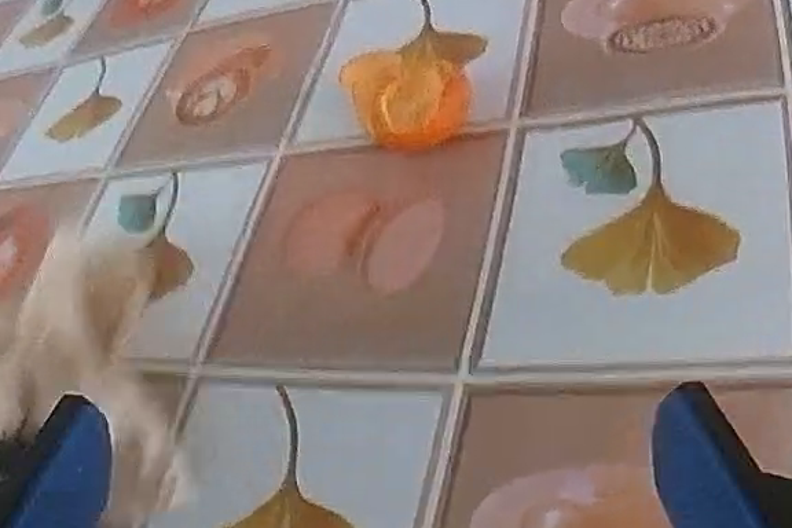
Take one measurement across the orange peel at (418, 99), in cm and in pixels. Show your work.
Actual size ≈ 4.4 cm
Endpoints: (352, 103), (472, 96)
Size in pixels = √((472 − 352)² + (103 − 96)²) = 120 px
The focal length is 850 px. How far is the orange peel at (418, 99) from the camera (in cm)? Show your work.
Depth = focal length × actual size ÷ size in pixels = 850 × 4.4 ÷ 120 = 31.2 cm
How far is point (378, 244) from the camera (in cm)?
27.9
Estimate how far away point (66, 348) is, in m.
0.289
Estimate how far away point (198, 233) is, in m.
0.322
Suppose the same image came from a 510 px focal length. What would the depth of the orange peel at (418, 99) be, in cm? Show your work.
Depth = focal length × actual size ÷ size in pixels = 510 × 4.4 ÷ 120 = 18.7 cm
